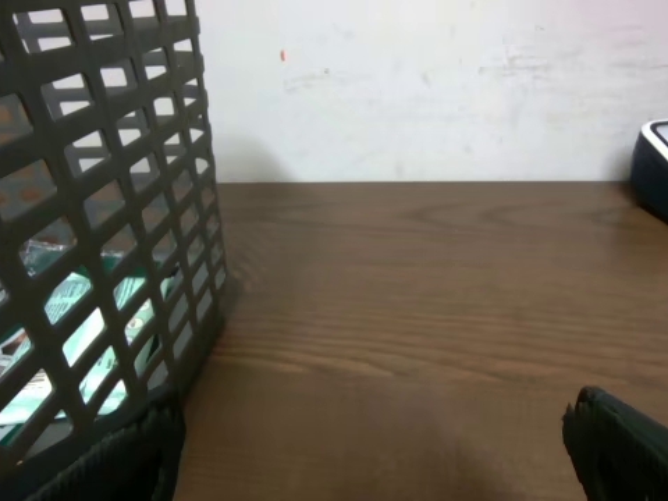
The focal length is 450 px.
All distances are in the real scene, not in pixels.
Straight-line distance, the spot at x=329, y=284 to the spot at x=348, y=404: 14 centimeters.
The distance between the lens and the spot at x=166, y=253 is 29 centimeters.
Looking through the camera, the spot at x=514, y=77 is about 51 centimeters away.
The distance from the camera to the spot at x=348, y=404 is 30 centimeters.
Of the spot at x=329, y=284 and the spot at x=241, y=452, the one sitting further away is the spot at x=329, y=284.
